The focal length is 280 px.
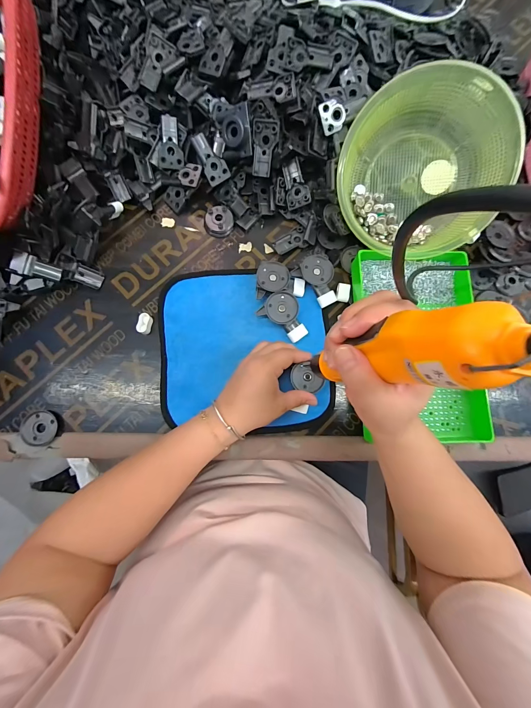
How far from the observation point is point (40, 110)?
0.35 metres

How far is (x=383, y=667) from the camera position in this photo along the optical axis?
179mm

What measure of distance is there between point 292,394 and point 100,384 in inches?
9.75

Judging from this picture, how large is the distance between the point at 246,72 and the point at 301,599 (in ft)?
1.82

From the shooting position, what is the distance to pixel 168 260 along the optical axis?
0.40 m

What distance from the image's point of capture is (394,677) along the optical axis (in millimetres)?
175

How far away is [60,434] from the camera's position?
35.1 centimetres

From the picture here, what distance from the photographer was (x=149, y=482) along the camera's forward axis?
11.24 inches

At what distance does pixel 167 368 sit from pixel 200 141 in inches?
11.83

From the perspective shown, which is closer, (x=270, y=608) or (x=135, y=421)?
(x=270, y=608)

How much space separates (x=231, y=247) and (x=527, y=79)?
0.51m

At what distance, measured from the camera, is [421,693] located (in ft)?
0.56

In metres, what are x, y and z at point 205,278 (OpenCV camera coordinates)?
(-0.083, -0.105, 0.394)

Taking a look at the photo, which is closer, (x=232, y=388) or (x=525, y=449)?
(x=232, y=388)

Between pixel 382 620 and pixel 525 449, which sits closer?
pixel 382 620

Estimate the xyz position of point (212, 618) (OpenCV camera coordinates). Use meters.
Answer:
(-0.037, 0.188, 0.202)

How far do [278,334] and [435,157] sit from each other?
0.31 m

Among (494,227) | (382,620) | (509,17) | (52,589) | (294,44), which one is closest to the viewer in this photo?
(382,620)

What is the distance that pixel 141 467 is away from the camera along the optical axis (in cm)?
28.9

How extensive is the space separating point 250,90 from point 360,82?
0.14 m

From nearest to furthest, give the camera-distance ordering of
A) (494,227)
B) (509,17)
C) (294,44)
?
(294,44), (494,227), (509,17)

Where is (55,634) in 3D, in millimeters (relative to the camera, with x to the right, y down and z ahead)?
(-147, 196, 199)

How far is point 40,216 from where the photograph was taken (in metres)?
0.35
